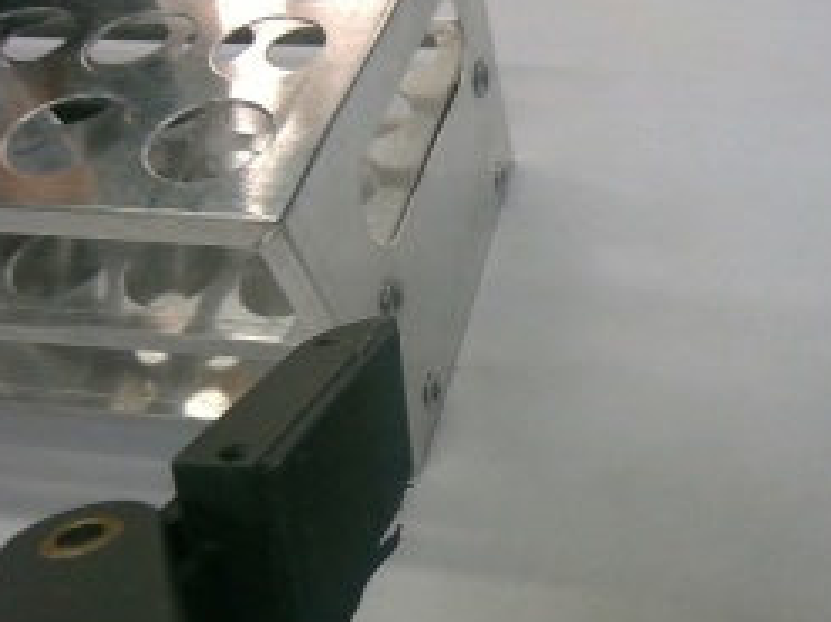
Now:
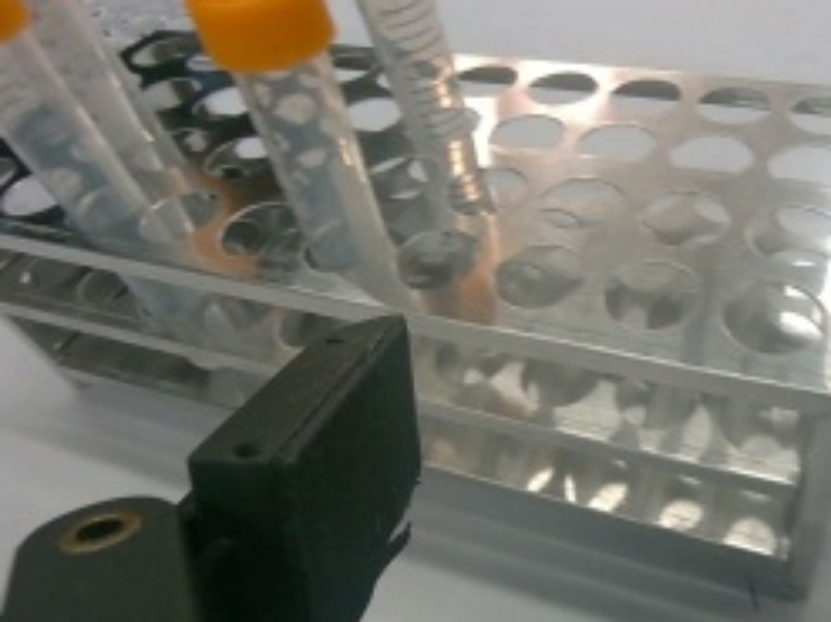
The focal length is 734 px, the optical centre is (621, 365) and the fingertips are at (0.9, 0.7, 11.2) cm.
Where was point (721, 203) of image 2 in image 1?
[191, 20]
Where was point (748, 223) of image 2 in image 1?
[213, 41]
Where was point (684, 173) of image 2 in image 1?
out of view
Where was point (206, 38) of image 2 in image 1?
out of view
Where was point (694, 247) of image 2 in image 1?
[140, 73]
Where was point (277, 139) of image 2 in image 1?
out of view
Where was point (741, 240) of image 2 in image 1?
[201, 60]
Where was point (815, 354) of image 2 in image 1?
[245, 175]
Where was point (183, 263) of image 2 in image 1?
out of view
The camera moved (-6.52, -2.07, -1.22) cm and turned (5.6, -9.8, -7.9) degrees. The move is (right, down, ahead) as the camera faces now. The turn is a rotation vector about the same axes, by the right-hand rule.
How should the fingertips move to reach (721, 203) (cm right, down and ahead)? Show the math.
Match in image 1: (191, 20)
Lens distortion: small
Corrected for the turn = (191, 20) rotated by (-5.6, 9.8, 7.9) degrees = (398, 84)
Shift in x = 398 − 721 = -323 px
Pixels from centre = 398 − 621 = -223 px
Depth = (focal length × move right − pixels from centre × move ahead) ÷ shift = (734 × (-6.52) − (-223) × (-1.22)) ÷ (-323) = (-4785.68 − 272.06) ÷ (-323) = -5057.74 ÷ (-323) = 15.7 cm
Right of the camera = (x − centre x) × depth ÷ focal length = (721 − 621) × 15.7 ÷ 734 = 2.1 cm
Down from the camera = (y − centre y) × depth ÷ focal length = (203 − 365) × 15.7 ÷ 734 = -3.5 cm
Offset = (right, down, depth) − fingertips = (2.1, -3.5, 15.7) − (0.9, 0.7, 11.2) = (1.2, -4.2, 4.5) cm
Would the fingertips close on that exact spot? no
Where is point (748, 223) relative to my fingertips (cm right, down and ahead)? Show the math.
Match in image 1: (213, 41)
Lens distortion: small
Corrected for the turn = (213, 41) rotated by (-5.6, 9.8, 7.9) degrees = (413, 103)
Shift in x = 413 − 748 = -335 px
Pixels from centre = 413 − 621 = -208 px
Depth = (focal length × move right − pixels from centre × move ahead) ÷ shift = (734 × (-6.52) − (-208) × (-1.22)) ÷ (-335) = (-4785.68 − 253.76) ÷ (-335) = -5039.44 ÷ (-335) = 15.0 cm
Right of the camera = (x − centre x) × depth ÷ focal length = (748 − 621) × 15.0 ÷ 734 = 2.6 cm
Down from the camera = (y − centre y) × depth ÷ focal length = (223 − 365) × 15.0 ÷ 734 = -2.9 cm
Offset = (right, down, depth) − fingertips = (2.6, -2.9, 15.0) − (0.9, 0.7, 11.2) = (1.7, -3.6, 3.8) cm
Would the fingertips close on that exact spot? no
